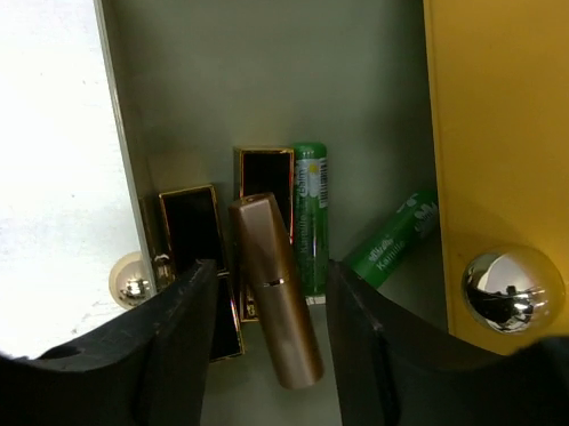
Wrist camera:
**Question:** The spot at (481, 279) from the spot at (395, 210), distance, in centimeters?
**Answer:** 11.1cm

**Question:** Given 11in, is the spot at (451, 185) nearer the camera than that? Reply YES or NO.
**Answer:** YES

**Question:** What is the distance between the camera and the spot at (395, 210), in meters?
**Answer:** 0.223m

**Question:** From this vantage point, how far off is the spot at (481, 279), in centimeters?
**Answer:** 11.3cm

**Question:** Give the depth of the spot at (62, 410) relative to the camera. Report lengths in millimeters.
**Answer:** 49mm

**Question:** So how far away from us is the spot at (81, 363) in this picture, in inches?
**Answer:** 2.5in

